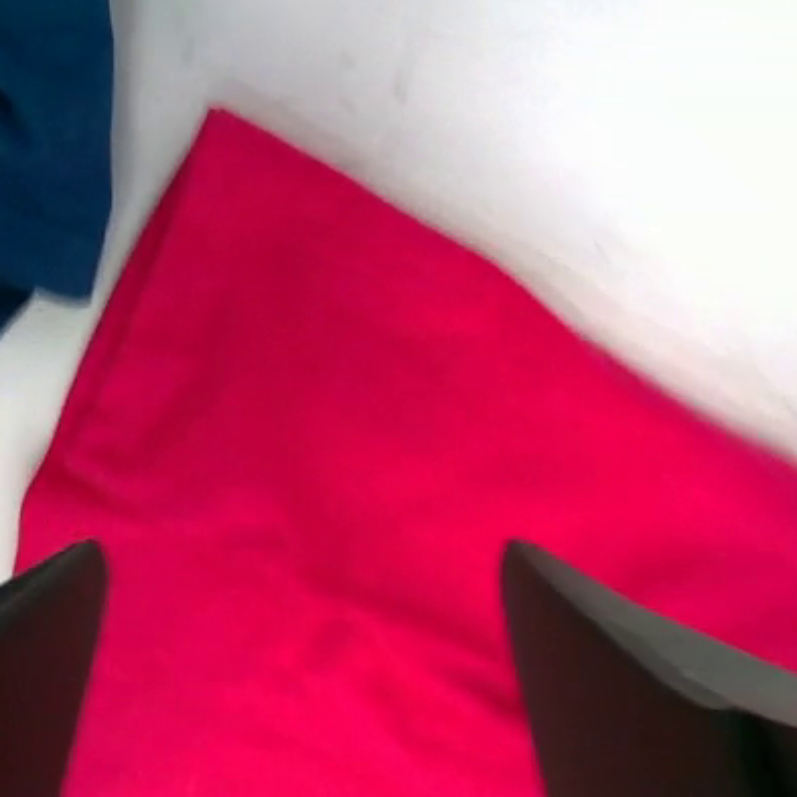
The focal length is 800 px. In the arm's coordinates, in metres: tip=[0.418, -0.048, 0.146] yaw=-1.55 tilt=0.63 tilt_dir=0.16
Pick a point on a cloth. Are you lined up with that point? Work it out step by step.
Cloth: at (319, 414)
Where the gripper would land, going straight down: (345, 416)
Gap right in the picture ≈ -0.009 m
Gap up in the picture ≈ 0.001 m
Picture right, in the arm's axes = (cos(yaw), sin(yaw)) = (cos(-1.55), sin(-1.55)) = (0.021, -1.000)
Picture up, in the arm's axes = (-sin(yaw), cos(yaw)) = (1.000, 0.021)
Move = gap right × picture right + gap up × picture up = -0.009 × (0.021, -1.000) + 0.001 × (1.000, 0.021) = (0.001, 0.009) m
New position = tip + move = (0.418, -0.048) + (0.001, 0.009) = (0.419, -0.039) m
Length of the move = √(0.001² + 0.009²) = 0.009 m
Lined up (within 0.02 m)? 0.009 < 0.02, so yes
